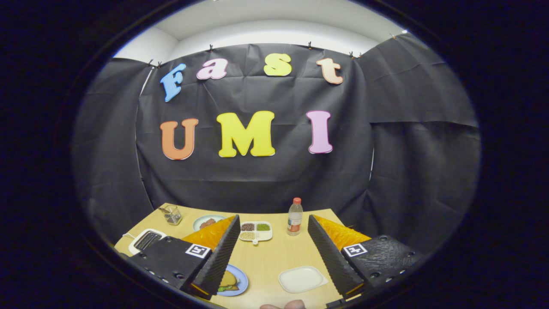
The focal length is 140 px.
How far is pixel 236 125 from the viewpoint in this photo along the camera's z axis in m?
0.79

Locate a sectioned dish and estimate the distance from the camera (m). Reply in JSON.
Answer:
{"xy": [255, 231], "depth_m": 0.560}

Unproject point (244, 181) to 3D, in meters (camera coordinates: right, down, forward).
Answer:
(-0.210, 0.174, 0.829)

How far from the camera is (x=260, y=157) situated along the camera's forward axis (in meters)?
0.83

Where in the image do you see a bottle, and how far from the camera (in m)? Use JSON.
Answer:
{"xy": [294, 216], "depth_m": 0.515}

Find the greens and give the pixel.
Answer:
(224, 288)

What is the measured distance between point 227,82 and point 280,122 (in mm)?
486

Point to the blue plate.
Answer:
(241, 281)

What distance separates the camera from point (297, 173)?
0.86 meters

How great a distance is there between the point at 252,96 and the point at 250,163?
0.48m

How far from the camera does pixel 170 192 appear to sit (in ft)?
2.47

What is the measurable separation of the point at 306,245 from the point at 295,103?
892 millimetres

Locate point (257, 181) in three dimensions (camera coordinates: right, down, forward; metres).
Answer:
(-0.132, 0.171, 0.840)

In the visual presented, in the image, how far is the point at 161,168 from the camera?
0.72 metres

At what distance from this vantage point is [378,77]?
603 millimetres

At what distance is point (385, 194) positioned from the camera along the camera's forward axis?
2.261 ft

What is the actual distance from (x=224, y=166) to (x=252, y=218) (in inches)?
15.46

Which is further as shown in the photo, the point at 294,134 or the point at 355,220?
the point at 355,220

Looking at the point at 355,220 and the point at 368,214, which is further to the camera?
the point at 355,220

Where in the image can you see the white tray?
(301, 279)

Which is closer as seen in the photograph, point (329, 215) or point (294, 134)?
point (329, 215)

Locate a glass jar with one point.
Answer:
[172, 214]

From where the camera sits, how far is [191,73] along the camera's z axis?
67.5cm
